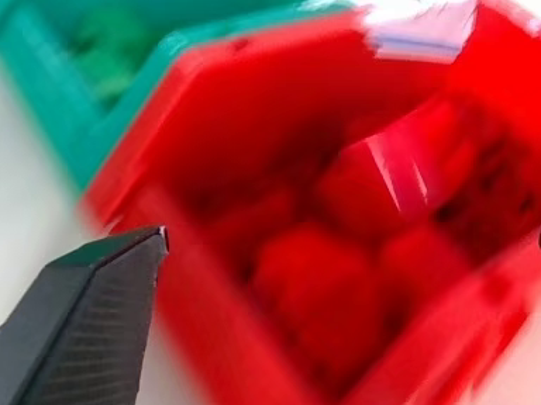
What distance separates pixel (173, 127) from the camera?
17.5cm
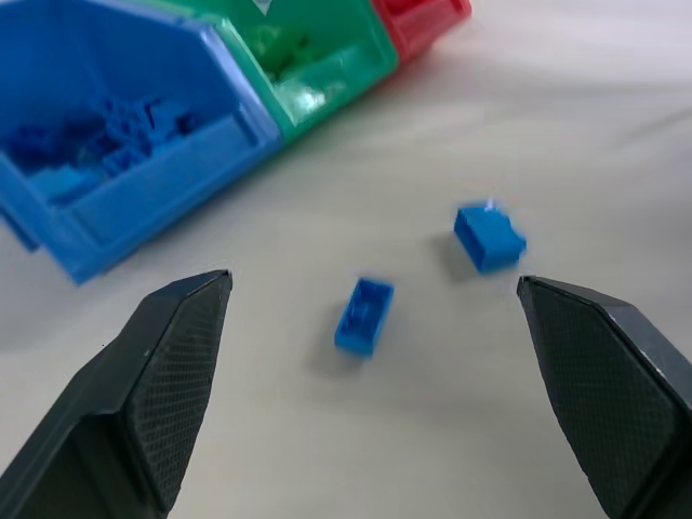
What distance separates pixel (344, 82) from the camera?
27.4cm
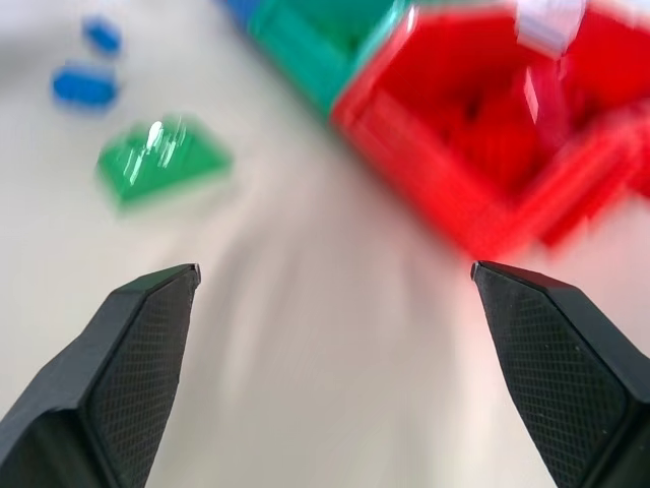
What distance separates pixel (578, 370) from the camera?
6.4cm
